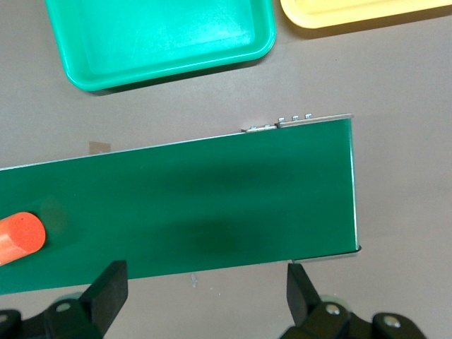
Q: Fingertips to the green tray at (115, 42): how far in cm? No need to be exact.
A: 31 cm.
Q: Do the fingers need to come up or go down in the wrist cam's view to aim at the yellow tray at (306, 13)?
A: Up.
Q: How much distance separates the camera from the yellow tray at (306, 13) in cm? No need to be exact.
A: 32 cm.
